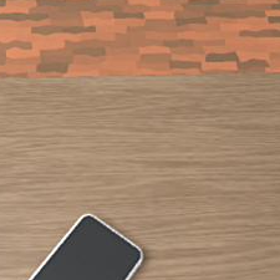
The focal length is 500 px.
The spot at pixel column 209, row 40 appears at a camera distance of 160.3 centimeters.
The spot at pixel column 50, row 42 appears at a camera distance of 157.3 centimeters.
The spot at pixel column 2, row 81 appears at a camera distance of 60.5 centimeters.
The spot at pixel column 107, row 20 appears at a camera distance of 163.1 centimeters.
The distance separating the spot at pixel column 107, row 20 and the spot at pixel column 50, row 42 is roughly 20.7 centimeters.
